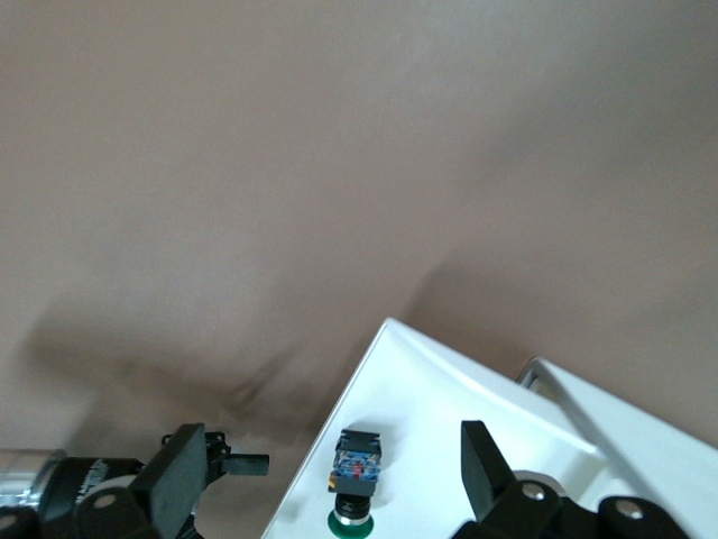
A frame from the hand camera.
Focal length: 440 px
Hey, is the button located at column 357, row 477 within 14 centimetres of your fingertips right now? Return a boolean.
false
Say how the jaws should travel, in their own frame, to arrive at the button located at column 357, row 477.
right by 0.9 centimetres, down by 11.8 centimetres, forward by 15.7 centimetres
